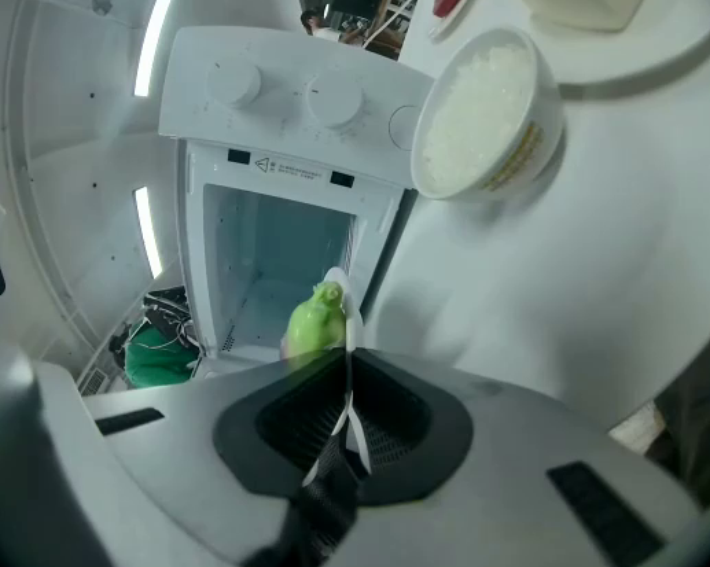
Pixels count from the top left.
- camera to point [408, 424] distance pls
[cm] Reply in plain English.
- From the viewpoint of this photo, point [408, 424] is 7.2 centimeters away.
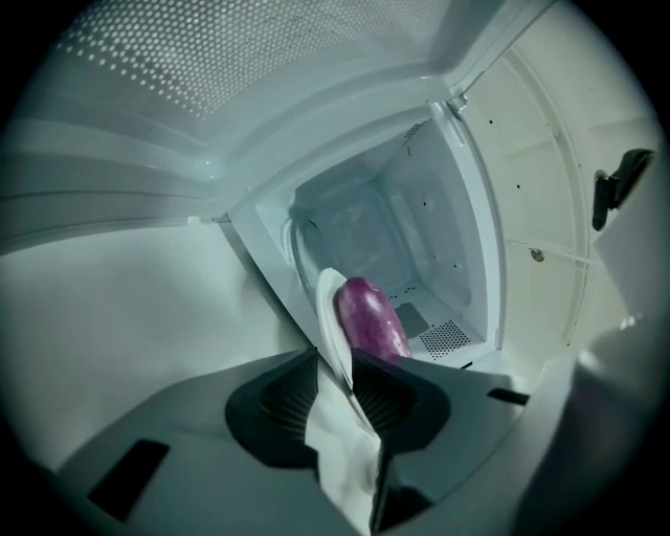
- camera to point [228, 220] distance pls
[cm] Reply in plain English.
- From the viewpoint of this photo, point [228, 220] is 12.5 centimeters away.
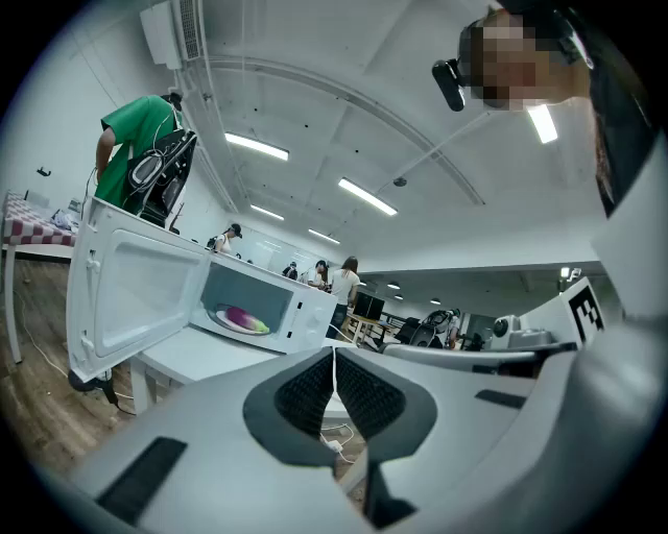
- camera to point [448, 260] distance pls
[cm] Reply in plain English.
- From the viewpoint of this photo, point [448, 260] is 257.1 centimeters away.
